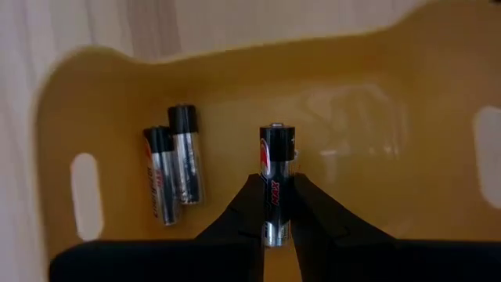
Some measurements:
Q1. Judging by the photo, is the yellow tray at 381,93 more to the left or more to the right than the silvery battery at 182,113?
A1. Right

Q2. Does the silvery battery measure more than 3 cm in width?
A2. No

